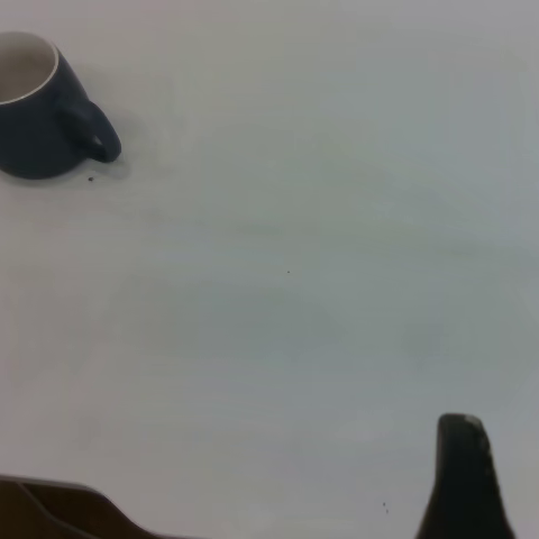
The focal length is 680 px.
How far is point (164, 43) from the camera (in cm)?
64.4
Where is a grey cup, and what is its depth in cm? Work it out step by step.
Location: (36, 112)
Opposite edges: (58, 49), (58, 175)
Span in the image = 175 - 49 = 126 px
True span: about 10.0 cm
Depth = focal length * true span / span in the image = 680 * 10.0 / 126 = 54.0 cm
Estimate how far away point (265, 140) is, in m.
0.590
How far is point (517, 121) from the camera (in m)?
0.602
